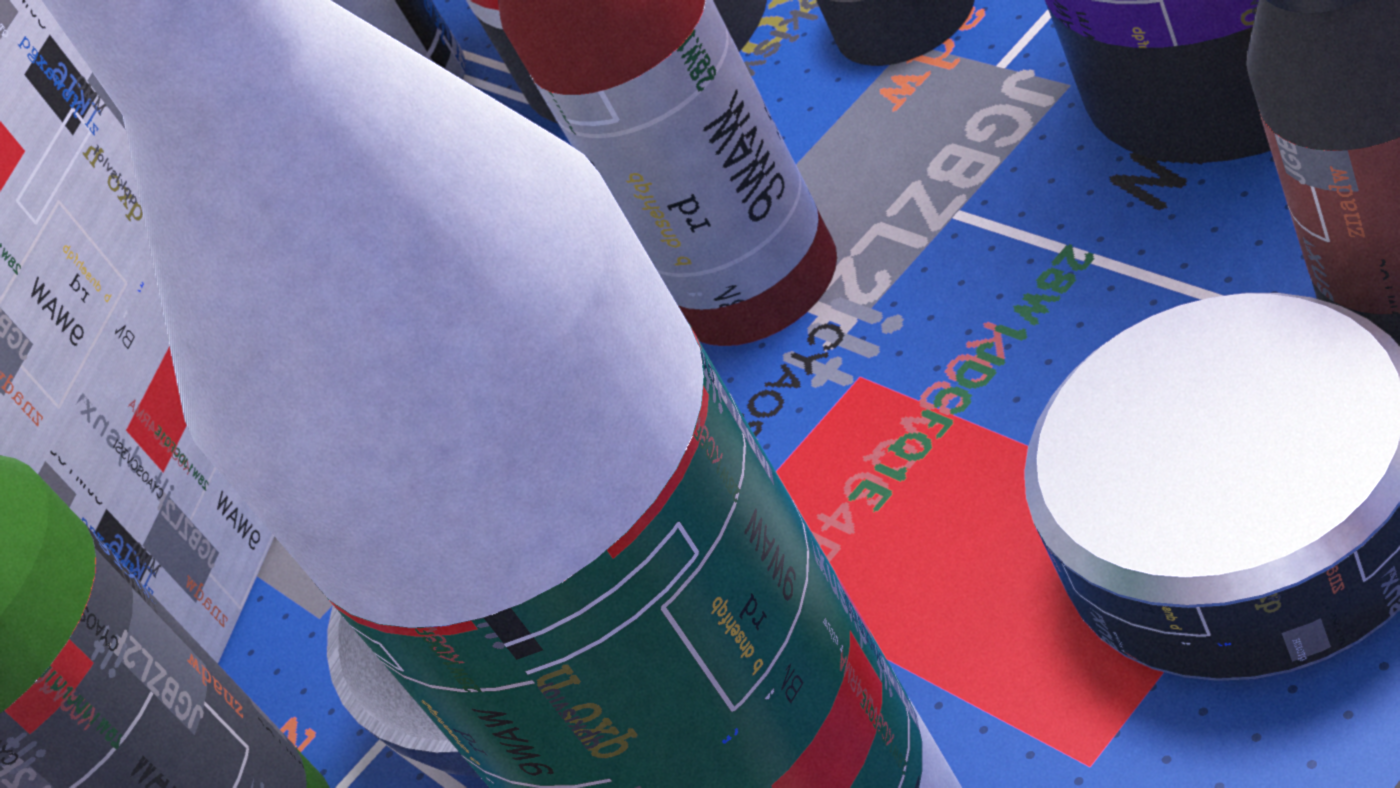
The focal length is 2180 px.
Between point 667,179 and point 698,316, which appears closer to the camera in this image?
point 667,179

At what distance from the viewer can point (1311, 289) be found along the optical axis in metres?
0.521

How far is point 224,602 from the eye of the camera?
0.593 m

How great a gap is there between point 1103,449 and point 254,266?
22.1 centimetres

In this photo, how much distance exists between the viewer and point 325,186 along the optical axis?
0.993 ft

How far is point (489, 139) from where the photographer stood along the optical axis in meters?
0.321

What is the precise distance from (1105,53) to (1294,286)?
0.256ft

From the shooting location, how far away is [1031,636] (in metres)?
0.486

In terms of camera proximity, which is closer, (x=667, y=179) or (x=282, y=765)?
(x=282, y=765)

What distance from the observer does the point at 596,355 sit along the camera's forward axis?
32.5 centimetres

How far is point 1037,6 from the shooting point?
63.7cm

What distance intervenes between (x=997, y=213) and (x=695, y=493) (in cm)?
25.6

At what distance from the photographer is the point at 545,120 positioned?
0.700 metres

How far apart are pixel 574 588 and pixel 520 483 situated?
2.4 cm

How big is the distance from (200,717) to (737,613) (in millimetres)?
175

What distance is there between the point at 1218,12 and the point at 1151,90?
32mm

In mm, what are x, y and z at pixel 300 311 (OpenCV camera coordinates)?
(-56, -12, 308)

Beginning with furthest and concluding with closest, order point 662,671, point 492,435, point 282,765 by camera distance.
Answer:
point 282,765, point 662,671, point 492,435

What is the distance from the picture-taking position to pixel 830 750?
0.392 meters

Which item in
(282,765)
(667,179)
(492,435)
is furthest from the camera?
(667,179)

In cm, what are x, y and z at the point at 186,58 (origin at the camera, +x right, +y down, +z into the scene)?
(-6.9, -4.5, 29.2)

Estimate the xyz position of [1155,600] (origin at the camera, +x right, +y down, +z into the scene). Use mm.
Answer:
(92, 42, 439)
